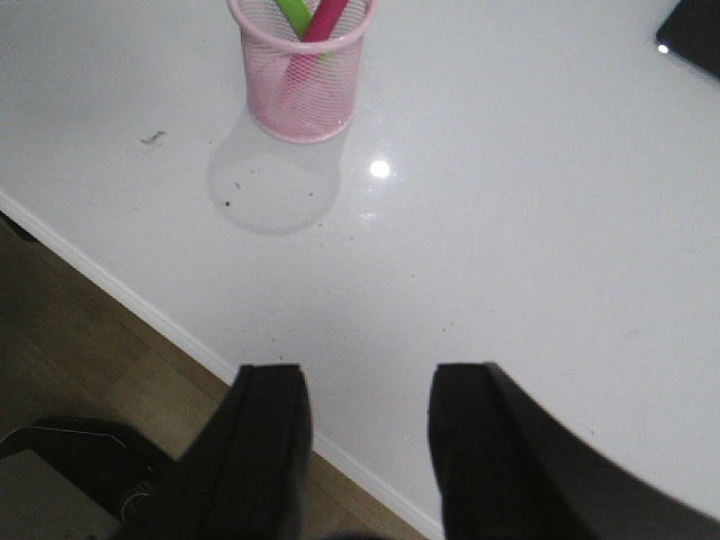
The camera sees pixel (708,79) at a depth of 47.2 cm.
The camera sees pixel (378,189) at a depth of 39.9 cm.
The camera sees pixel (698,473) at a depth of 34.2 cm.
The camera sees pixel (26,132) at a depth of 38.9 cm.
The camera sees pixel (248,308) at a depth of 35.5 cm.
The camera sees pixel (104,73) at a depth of 41.5 cm.
